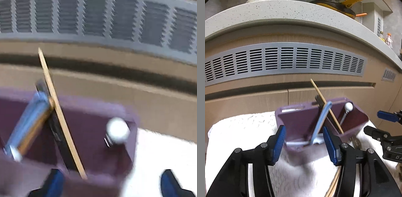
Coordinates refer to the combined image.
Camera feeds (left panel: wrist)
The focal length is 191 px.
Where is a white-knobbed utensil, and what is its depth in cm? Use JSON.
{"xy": [117, 130], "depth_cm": 17.6}
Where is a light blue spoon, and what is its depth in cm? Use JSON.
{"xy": [29, 125], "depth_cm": 17.0}
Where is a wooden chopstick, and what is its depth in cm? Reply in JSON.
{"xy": [60, 113], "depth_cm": 17.7}
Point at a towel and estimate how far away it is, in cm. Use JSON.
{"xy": [189, 168], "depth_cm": 26.0}
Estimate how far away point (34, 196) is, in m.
0.086
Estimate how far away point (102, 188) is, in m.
0.137
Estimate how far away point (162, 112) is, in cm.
28.6
